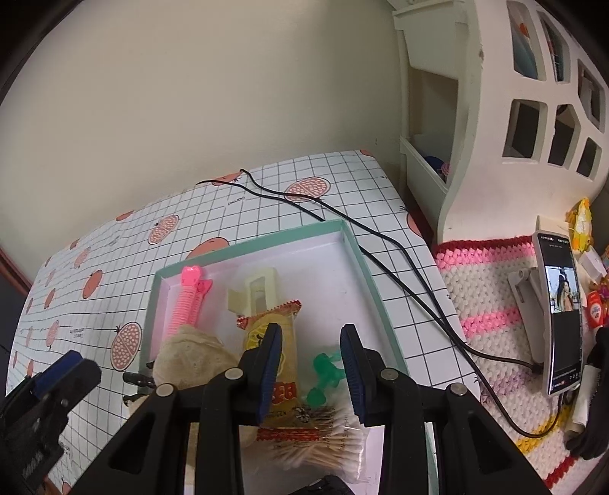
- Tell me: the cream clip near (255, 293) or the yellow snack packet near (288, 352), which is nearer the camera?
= yellow snack packet
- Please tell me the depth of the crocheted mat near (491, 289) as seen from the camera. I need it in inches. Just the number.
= 7.8
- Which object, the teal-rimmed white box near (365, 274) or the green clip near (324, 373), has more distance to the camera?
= teal-rimmed white box
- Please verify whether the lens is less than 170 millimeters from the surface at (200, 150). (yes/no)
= no
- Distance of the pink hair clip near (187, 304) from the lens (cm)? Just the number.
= 21.2
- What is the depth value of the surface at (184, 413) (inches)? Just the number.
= 2.5
